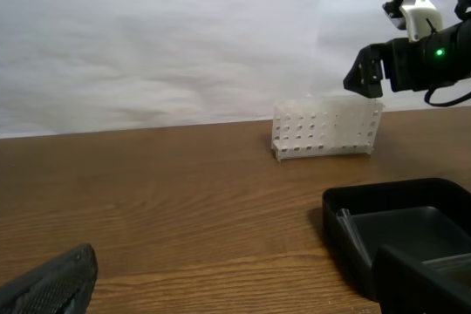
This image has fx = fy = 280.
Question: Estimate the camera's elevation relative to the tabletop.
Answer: 252 millimetres

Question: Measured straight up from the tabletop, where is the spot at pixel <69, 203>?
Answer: 0 millimetres

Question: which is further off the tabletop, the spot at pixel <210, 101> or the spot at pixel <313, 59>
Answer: The spot at pixel <313, 59>

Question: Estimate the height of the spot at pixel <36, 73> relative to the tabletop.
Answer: 128 millimetres

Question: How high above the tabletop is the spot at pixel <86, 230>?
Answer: 0 millimetres

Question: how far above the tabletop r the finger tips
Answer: 173 millimetres

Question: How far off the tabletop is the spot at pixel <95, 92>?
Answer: 85 millimetres

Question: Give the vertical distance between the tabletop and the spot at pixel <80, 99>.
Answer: 73 millimetres

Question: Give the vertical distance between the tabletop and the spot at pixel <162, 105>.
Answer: 48 millimetres

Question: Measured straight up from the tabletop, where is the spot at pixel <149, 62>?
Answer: 139 millimetres

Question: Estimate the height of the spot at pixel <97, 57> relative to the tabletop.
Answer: 152 millimetres

